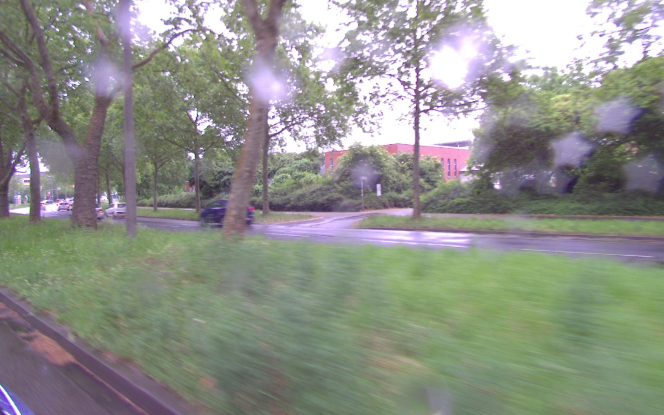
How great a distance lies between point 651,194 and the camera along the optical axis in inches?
831

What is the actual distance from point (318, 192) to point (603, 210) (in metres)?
21.6

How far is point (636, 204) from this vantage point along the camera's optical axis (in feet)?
62.4

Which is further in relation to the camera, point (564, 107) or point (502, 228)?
point (564, 107)

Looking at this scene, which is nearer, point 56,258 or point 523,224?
point 56,258

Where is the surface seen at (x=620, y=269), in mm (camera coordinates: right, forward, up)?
(3761, 5402, -785)

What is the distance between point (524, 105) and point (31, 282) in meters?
19.0

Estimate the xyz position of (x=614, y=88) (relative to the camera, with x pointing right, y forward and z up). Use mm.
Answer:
(10913, 15834, 4467)

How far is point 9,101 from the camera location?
2397cm

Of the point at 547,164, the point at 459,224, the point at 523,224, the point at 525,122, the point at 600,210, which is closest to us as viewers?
the point at 523,224

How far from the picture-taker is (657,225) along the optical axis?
13.9 meters

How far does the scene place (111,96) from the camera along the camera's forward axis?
1660 centimetres

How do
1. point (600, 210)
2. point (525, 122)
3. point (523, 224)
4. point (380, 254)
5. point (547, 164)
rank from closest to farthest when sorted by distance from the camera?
point (380, 254) → point (523, 224) → point (600, 210) → point (525, 122) → point (547, 164)

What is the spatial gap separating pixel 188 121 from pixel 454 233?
2569 centimetres

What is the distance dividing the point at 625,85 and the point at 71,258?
60.9 ft

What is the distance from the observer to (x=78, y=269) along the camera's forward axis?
7.00 meters

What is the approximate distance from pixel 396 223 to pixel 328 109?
12.3 m

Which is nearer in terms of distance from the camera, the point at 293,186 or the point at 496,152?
the point at 496,152

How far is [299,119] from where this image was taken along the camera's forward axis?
27.7 metres

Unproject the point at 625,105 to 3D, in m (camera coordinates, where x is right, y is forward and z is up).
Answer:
(11.31, 15.76, 3.80)

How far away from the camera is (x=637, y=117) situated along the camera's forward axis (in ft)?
58.8

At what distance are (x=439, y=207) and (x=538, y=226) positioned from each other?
423 inches

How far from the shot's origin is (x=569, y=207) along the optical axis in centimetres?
2134
